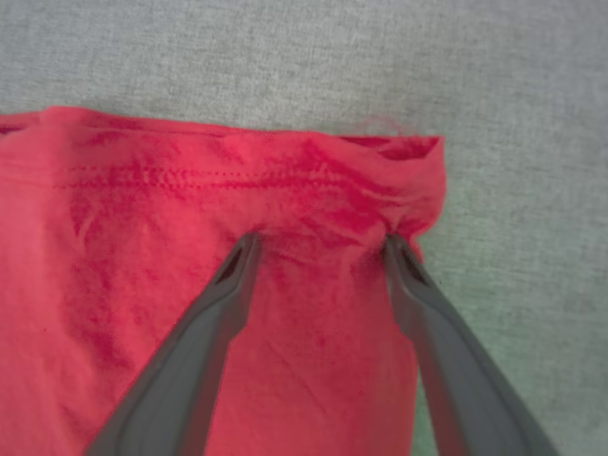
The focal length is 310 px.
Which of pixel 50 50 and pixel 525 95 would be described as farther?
pixel 50 50

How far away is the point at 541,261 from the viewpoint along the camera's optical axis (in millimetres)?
101

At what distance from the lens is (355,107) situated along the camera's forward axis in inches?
4.31

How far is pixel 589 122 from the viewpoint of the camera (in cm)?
9.8

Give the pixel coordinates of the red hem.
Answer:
(305,183)

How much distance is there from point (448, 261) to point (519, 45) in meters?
0.079

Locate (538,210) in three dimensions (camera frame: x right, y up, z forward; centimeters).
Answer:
(8.1, 0.6, 10.1)

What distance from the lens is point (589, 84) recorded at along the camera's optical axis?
98 millimetres

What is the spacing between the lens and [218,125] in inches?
4.49

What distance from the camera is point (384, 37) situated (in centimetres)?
10.7

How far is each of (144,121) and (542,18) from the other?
148 mm

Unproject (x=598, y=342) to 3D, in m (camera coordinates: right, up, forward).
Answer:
(0.102, -0.040, 0.099)

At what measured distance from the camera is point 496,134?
0.103m

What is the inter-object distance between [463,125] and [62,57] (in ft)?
0.522

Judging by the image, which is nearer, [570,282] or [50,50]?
[570,282]

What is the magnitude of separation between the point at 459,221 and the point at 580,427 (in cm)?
8.5

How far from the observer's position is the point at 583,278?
99 millimetres
